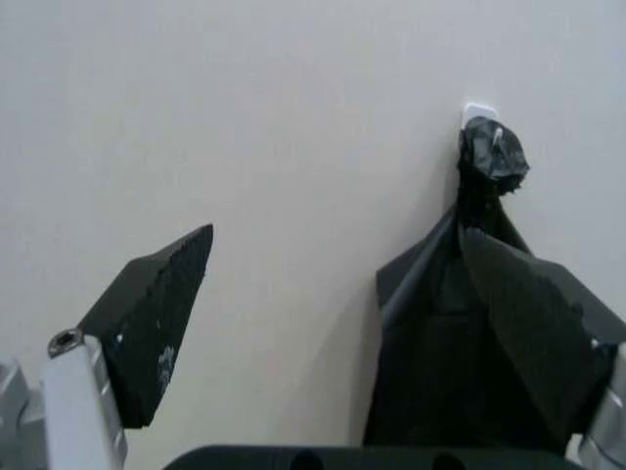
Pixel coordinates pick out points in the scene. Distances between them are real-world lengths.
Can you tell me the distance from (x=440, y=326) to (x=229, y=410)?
26.3 centimetres

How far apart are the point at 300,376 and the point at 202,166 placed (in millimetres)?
219

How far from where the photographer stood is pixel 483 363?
16.41 inches

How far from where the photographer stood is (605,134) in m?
0.453

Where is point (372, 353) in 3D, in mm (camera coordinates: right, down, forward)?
(79, 113, 409)

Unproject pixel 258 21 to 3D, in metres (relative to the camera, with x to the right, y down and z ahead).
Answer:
(-0.056, -0.174, 0.340)

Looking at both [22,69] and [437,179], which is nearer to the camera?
[22,69]

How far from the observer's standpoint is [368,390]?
0.413 meters

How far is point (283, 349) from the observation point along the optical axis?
38.4cm

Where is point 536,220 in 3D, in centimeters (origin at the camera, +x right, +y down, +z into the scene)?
(31.8, -1.7, 44.4)

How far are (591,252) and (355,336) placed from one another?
375 mm

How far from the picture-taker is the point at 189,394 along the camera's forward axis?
36.6cm

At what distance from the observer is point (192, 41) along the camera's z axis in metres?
0.328

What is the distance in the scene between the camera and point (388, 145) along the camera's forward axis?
387 millimetres

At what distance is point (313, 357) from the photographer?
394 mm

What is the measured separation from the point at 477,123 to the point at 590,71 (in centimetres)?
20.3

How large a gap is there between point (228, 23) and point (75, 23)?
0.145m

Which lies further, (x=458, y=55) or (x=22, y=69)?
(x=458, y=55)

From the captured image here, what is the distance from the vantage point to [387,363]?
0.343m

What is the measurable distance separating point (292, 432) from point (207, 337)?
141 millimetres

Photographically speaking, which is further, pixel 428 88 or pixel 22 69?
pixel 428 88
